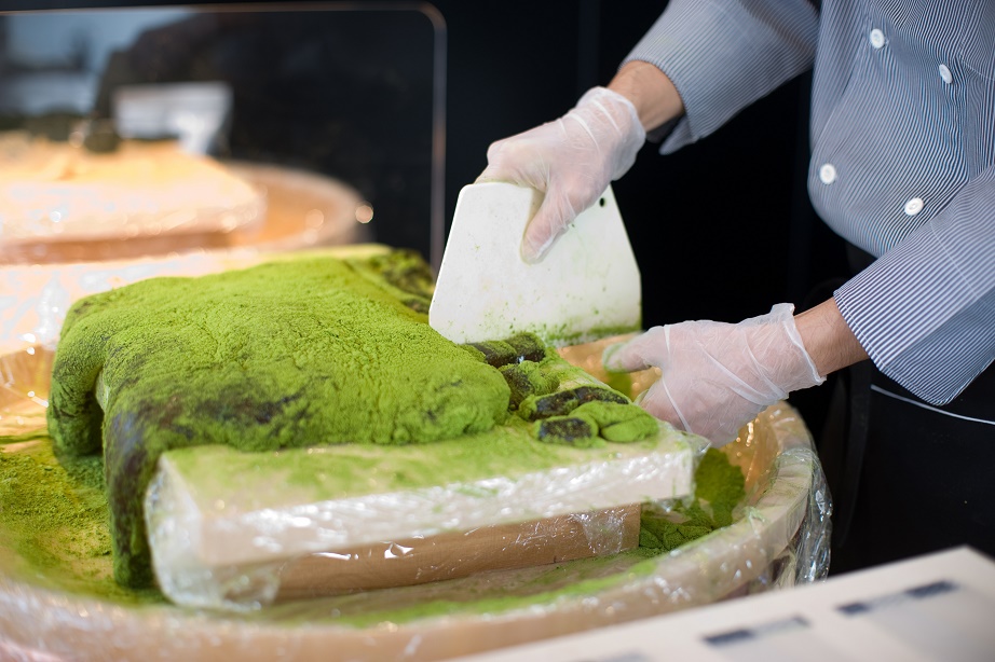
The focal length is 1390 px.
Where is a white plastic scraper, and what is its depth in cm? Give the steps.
Pixel: (541, 288)
Opposite edges: (441, 264), (638, 281)
Size in the image = √((638 - 441)² + (281 - 264)²) = 198 px
Real size ≈ 16.2 cm
Distance from the camera = focal length × real size / size in the image = 1390 × 16.2 / 198 = 113.7 cm
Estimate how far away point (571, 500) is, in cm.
91.8
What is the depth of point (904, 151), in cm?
112.8
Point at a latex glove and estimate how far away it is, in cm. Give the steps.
Pixel: (719, 370)
Opposite edges: (607, 368), (812, 361)
Size in the image = √((812 - 607)² + (368 - 361)²) = 205 px
Real size ≈ 15.9 cm
Distance from the camera = focal length × real size / size in the image = 1390 × 15.9 / 205 = 107.8 cm
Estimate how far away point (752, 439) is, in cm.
115.6
